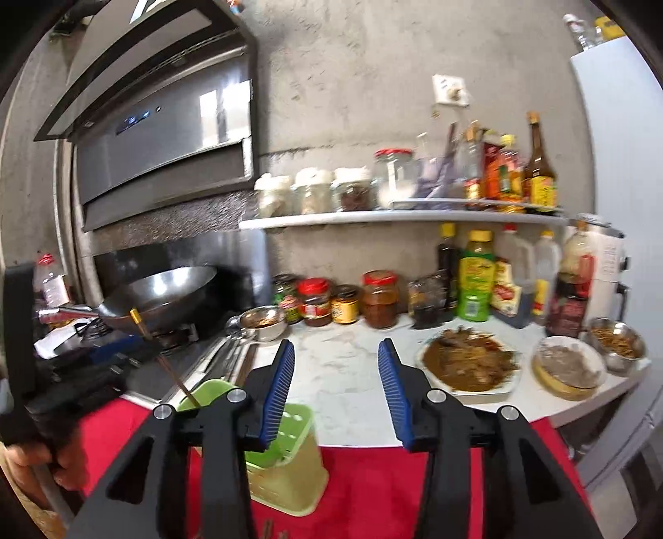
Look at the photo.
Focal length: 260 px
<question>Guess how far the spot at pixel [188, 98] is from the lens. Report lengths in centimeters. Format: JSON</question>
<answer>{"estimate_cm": 48.6}</answer>
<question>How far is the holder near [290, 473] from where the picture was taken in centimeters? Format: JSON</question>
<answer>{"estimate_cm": 17.7}</answer>
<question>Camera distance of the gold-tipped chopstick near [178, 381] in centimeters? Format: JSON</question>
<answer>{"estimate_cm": 22.8}</answer>
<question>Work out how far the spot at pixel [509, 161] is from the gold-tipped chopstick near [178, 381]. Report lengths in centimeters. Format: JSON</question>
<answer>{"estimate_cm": 74.6}</answer>
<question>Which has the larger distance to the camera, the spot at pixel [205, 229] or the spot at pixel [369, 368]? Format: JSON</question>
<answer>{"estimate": "spot at pixel [205, 229]"}</answer>
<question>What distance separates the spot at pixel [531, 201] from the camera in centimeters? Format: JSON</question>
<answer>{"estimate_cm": 45.5}</answer>
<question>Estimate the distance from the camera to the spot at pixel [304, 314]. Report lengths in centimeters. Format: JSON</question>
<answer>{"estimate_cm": 65.6}</answer>
